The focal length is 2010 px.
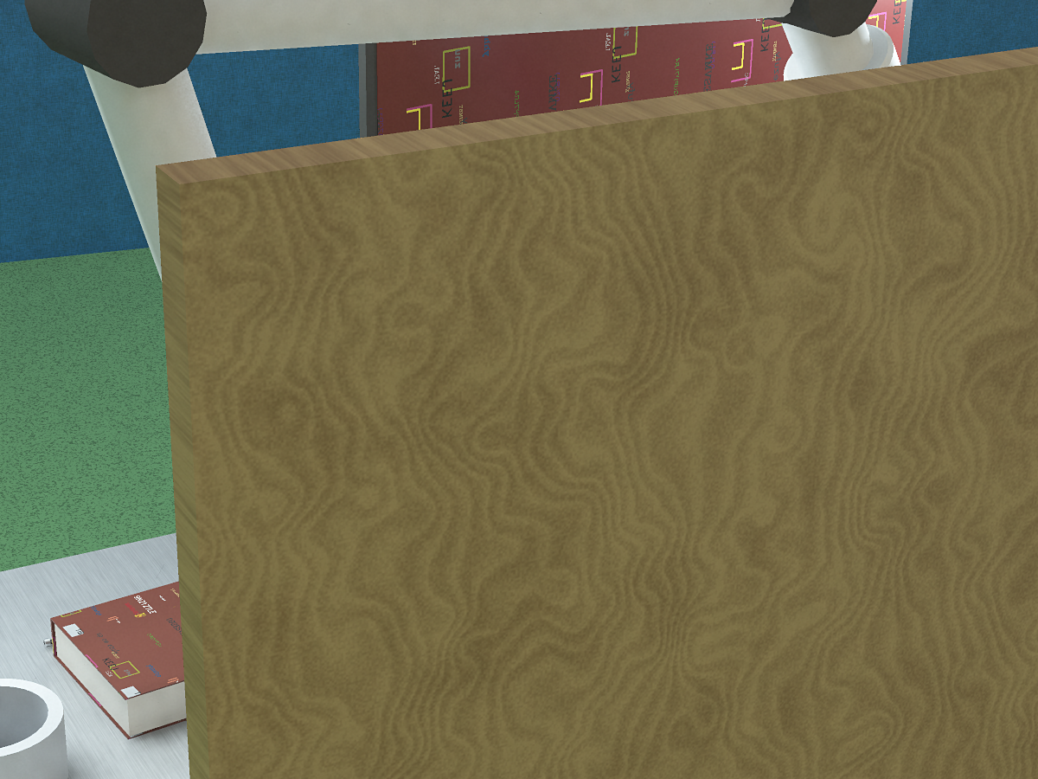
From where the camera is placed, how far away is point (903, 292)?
72.7cm

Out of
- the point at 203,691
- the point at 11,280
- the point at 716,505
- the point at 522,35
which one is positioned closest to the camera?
the point at 203,691

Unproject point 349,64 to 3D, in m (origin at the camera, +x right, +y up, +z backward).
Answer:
(-0.390, 0.749, -4.637)

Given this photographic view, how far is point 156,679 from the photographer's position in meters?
1.37

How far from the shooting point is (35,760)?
127.4 cm

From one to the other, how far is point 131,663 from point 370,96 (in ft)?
1.39

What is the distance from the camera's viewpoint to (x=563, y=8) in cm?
112.9

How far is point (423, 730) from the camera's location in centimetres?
69.1

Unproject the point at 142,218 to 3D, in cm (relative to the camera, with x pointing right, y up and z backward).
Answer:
(-19.6, 8.9, -104.4)

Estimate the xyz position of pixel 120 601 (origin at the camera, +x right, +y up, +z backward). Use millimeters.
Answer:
(-291, -155, -1470)

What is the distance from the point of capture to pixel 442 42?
4.482 feet

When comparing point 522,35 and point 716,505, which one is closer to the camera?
point 716,505

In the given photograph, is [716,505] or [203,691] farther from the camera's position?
[716,505]

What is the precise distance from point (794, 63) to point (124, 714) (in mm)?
626

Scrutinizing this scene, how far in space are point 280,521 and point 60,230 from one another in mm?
4047

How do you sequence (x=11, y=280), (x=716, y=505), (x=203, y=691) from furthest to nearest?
(x=11, y=280), (x=716, y=505), (x=203, y=691)

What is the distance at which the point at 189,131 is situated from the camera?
1018 mm

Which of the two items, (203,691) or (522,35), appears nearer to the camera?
(203,691)

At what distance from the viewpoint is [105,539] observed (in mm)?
3324

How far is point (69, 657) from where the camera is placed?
1.44m

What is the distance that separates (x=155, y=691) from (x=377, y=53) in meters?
0.46

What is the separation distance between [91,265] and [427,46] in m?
3.29

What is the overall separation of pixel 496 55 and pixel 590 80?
0.309 ft
